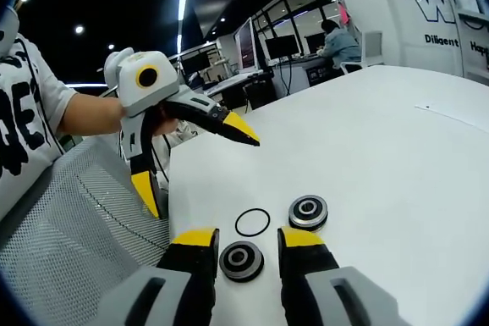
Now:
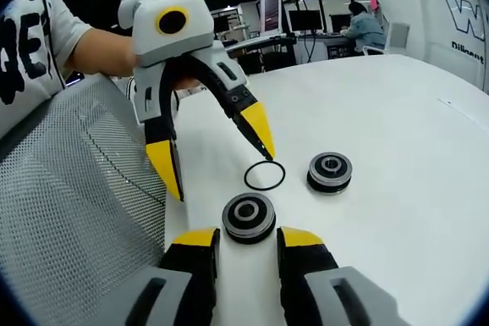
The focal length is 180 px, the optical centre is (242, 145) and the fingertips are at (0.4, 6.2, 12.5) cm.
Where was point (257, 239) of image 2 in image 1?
[249, 278]
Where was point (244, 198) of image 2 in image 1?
[236, 246]
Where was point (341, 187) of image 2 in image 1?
[320, 224]
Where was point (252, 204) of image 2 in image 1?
[242, 251]
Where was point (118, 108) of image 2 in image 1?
[114, 167]
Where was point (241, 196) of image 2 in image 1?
[233, 244]
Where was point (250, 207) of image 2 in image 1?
[241, 253]
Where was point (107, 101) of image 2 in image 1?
[103, 161]
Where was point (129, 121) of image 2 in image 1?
[124, 176]
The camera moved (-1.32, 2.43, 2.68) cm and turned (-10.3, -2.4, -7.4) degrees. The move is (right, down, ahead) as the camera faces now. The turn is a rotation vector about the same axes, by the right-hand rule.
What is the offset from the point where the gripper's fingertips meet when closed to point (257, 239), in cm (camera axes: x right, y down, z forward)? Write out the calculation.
Same point in image 1: (249, 278)
Lens distortion: too large to triangulate
Depth by eye: about 12.4 cm
Right of the camera: about 1.1 cm
Down from the camera: about 7.2 cm
From the fingertips = (right, down, depth) - fingertips = (1.1, 7.2, 12.4) - (0.4, 6.2, 12.5) = (0.7, 1.0, -0.1) cm
Would the fingertips close on that exact spot? maybe
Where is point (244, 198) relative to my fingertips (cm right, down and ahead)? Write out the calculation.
Same point in image 1: (236, 246)
Lens distortion: too large to triangulate
Depth by eye: about 14.9 cm
Right of the camera: about 0.2 cm
Down from the camera: about 4.6 cm
From the fingertips = (right, down, depth) - fingertips = (0.2, 4.6, 14.9) - (0.4, 6.2, 12.5) = (-0.2, -1.6, 2.4) cm
Would the fingertips close on that exact spot? no
